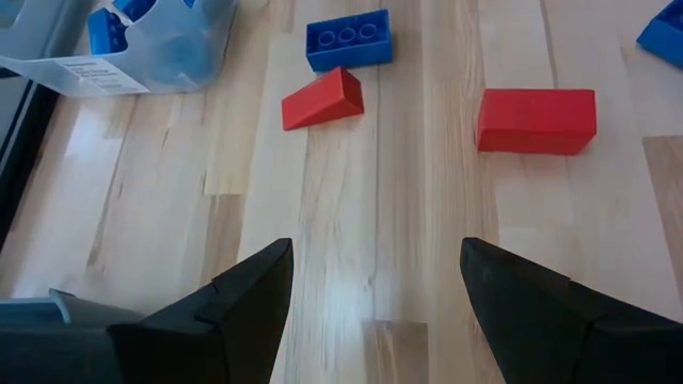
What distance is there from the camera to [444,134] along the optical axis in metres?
0.241

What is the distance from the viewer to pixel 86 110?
329 millimetres

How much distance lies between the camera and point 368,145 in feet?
0.824

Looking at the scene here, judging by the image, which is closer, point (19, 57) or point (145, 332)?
point (145, 332)

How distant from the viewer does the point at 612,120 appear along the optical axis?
0.716 feet

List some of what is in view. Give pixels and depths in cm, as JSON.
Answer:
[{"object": "studded block", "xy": [349, 38], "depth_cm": 25.8}, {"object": "wedge block", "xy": [322, 99], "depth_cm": 25.2}]

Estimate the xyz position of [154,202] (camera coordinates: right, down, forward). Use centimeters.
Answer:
(-15.3, 0.5, 27.7)

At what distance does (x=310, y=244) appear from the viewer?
237 millimetres

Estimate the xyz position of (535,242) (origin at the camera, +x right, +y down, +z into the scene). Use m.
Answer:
(0.114, 0.028, 0.206)

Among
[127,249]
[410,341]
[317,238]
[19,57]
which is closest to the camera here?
[410,341]

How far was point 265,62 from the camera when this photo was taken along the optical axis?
0.980 feet

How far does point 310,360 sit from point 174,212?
153 mm

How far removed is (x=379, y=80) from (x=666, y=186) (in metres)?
0.193

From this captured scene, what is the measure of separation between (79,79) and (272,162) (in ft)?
0.634

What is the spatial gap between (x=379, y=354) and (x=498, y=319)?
0.449ft

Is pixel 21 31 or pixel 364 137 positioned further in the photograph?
pixel 21 31

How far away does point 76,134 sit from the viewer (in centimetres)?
32.1

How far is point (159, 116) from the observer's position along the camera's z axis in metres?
0.306
